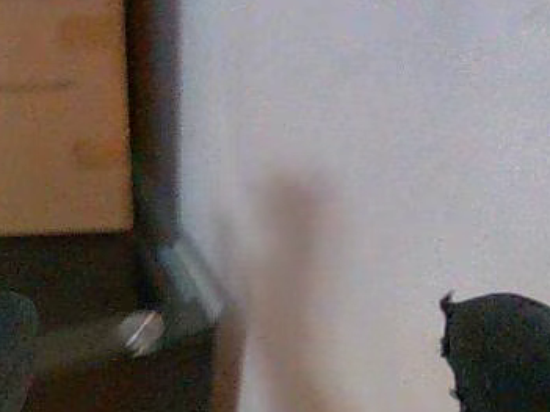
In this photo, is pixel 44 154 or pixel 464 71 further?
pixel 44 154

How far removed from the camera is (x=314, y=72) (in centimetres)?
30.3

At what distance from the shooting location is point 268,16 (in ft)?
1.092

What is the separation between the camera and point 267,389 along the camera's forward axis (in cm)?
43.2

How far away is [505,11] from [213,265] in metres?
0.312

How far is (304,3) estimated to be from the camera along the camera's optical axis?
11.79 inches

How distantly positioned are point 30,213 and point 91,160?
0.220ft

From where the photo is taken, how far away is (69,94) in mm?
443

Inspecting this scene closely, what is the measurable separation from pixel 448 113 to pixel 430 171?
0.024m

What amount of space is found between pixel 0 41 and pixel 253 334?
26.0cm

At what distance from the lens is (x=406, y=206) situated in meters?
0.258

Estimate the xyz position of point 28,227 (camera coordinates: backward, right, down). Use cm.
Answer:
(-48.7, -19.6, 1.7)

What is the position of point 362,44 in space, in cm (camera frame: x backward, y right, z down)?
(-26.6, 3.4, -6.4)

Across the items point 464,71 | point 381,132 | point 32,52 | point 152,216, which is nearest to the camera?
point 464,71

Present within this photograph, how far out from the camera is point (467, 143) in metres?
0.222

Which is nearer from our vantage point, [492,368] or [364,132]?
[492,368]

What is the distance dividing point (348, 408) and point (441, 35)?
200 millimetres

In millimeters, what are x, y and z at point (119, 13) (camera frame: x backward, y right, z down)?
(-429, -105, -130)

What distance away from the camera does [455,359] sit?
101 millimetres

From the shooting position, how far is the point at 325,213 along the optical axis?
320 millimetres

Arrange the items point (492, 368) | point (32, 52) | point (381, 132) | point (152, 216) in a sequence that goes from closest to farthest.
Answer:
point (492, 368) → point (381, 132) → point (32, 52) → point (152, 216)

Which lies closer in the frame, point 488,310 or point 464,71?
point 488,310

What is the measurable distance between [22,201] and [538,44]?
1.287ft
